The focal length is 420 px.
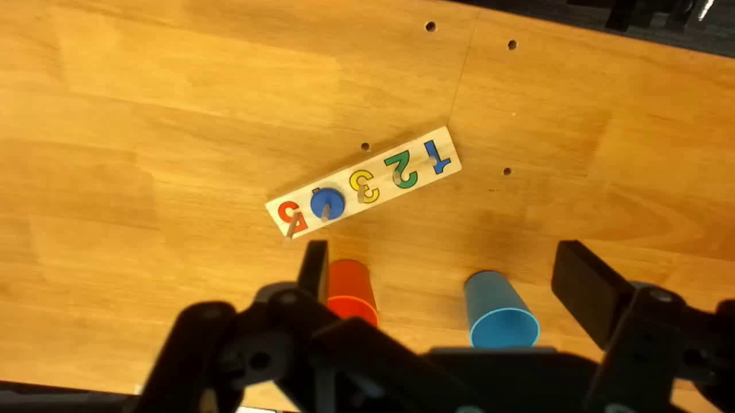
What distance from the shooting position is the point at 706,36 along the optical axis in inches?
44.91

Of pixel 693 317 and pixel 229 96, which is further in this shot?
pixel 229 96

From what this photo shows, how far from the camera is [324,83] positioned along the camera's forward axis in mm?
427

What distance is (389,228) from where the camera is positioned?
503mm

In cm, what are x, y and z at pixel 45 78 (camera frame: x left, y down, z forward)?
(32.8, -13.2, 42.8)

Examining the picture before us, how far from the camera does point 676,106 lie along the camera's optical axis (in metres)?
0.433

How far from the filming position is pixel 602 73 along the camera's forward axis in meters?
0.419

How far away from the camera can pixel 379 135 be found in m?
0.451

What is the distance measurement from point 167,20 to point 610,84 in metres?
0.438

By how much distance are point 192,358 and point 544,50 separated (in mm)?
425

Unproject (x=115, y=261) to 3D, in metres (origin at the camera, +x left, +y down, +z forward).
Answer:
(0.319, 0.067, 0.532)

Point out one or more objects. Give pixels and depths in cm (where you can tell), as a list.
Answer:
- orange cup (351, 289): 46.0 cm
- blue cup (499, 312)

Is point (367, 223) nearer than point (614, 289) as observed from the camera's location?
No

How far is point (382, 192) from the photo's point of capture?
479 mm

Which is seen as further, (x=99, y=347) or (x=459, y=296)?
(x=99, y=347)

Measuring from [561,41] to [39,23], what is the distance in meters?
0.502

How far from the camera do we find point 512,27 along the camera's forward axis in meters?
0.401

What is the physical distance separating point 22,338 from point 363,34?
629mm
